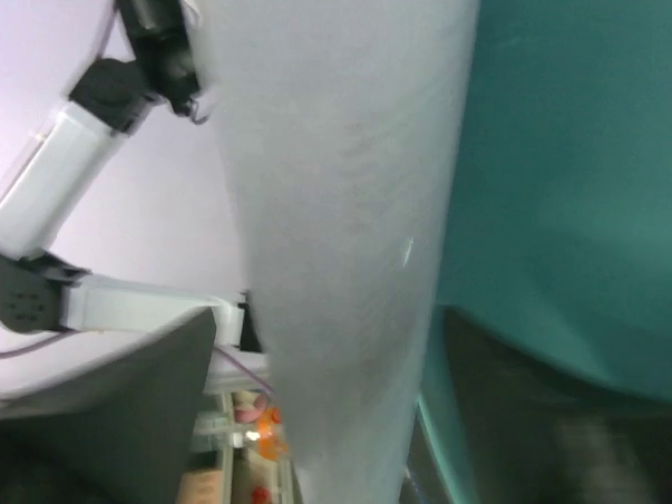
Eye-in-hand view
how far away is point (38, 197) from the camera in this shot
Approximately 46 cm
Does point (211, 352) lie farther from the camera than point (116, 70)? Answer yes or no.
No
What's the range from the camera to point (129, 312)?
Approximately 50 cm
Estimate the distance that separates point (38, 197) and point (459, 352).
Approximately 50 cm
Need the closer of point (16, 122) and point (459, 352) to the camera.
Point (459, 352)
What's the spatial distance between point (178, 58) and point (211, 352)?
Approximately 42 cm
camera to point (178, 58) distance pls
Approximately 46 cm
